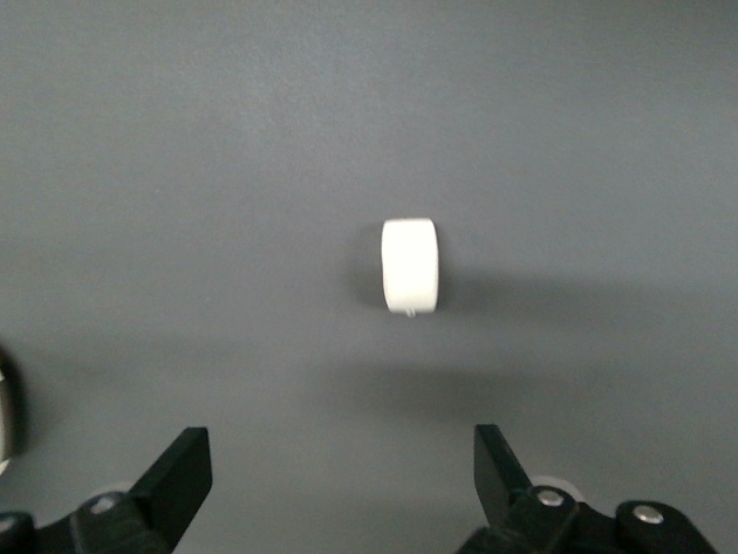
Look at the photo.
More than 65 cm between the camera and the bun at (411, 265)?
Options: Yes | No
No
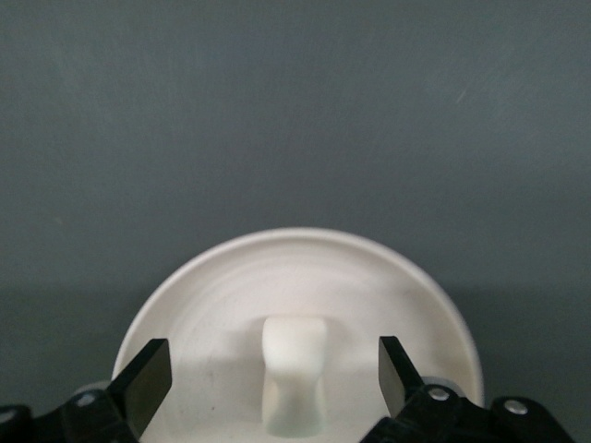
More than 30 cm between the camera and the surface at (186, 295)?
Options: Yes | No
No
